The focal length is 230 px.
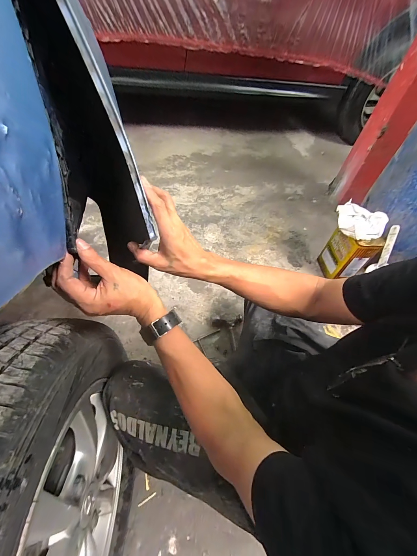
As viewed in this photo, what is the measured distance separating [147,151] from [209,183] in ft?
1.79

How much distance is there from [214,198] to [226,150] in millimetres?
713

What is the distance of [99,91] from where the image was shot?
0.27 m

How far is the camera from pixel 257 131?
2.24 m

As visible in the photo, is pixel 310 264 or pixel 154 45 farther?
pixel 154 45

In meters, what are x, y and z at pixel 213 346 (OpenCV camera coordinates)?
(0.017, 0.260, 0.867)

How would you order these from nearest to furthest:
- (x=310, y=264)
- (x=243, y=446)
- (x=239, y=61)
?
(x=243, y=446)
(x=310, y=264)
(x=239, y=61)

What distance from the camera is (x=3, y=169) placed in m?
0.17

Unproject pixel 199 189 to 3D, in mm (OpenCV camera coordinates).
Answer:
(-62, -591, 1566)

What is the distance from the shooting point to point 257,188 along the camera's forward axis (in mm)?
1622

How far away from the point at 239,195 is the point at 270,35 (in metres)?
0.91

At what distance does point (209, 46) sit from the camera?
145.4 centimetres

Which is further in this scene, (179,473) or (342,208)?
(342,208)

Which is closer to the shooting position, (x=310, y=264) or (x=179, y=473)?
(x=179, y=473)

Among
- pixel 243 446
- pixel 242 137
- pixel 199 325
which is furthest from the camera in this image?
pixel 242 137

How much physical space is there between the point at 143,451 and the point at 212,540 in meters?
0.43

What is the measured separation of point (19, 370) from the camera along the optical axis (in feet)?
0.80

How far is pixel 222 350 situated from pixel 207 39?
1.79 m

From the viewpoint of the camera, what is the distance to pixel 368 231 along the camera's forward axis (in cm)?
87.9

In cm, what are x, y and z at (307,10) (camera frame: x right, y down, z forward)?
(52.4, -141.9, 128.0)

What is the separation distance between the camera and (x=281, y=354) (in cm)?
54.0

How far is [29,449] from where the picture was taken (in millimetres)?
212

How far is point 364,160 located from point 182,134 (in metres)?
1.44
